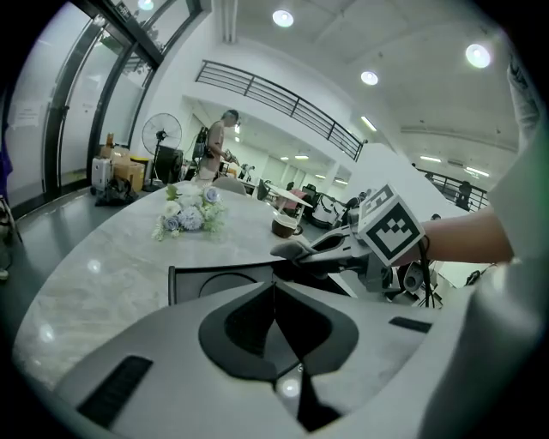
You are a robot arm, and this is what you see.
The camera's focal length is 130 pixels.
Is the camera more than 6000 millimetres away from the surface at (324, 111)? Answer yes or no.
no
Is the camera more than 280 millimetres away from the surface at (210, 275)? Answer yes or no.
no
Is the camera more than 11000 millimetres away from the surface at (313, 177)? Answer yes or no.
no
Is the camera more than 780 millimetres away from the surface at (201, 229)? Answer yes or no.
no
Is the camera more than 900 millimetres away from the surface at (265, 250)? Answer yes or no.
no
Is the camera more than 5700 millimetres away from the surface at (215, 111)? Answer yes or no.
no
